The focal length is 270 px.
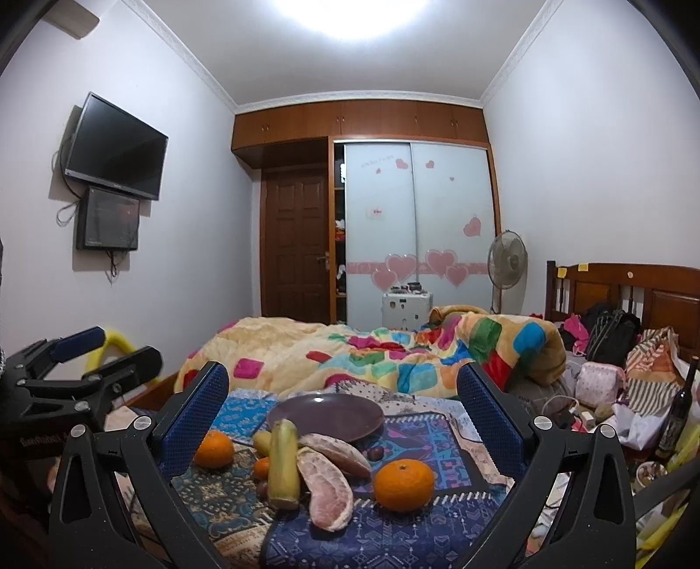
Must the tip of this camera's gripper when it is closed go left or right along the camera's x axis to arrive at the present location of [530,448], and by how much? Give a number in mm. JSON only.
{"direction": "right", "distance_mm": 54}

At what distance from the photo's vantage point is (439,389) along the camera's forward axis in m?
0.659

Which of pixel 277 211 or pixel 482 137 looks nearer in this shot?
pixel 482 137

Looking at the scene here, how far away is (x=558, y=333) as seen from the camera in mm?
582

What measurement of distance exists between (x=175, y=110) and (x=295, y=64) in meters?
1.039

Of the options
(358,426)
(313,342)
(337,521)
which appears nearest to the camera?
(337,521)

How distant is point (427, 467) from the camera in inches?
9.31

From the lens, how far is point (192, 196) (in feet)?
5.841

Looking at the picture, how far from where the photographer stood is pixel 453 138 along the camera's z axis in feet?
6.910

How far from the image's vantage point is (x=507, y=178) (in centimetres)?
188.5

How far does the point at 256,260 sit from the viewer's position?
9.884 feet

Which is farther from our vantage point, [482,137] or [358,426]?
[482,137]

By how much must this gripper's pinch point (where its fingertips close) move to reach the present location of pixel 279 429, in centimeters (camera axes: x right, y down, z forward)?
(-7.8, 13.2, 16.5)

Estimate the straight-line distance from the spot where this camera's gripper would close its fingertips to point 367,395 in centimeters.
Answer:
54.0

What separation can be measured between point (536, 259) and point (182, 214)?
2600mm

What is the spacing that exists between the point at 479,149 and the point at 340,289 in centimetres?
191.2

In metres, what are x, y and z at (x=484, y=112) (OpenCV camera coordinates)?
(1.435, -1.787, 2.005)

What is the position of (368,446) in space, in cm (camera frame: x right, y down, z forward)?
(3.9, 23.2, 35.5)

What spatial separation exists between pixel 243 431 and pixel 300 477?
0.611ft

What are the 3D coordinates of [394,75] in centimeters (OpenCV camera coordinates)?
(46.5, -190.0, 179.7)

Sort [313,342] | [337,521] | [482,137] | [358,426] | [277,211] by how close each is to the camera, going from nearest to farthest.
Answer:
[337,521] → [358,426] → [313,342] → [482,137] → [277,211]

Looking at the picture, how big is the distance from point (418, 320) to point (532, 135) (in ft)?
5.435

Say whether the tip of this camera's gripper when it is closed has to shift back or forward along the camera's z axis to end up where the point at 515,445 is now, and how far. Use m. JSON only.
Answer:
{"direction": "back", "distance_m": 0.070}

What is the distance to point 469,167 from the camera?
6.983ft

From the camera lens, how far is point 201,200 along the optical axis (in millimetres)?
1926

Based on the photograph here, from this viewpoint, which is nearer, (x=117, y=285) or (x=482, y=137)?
(x=117, y=285)

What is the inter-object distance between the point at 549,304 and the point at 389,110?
2.154 metres
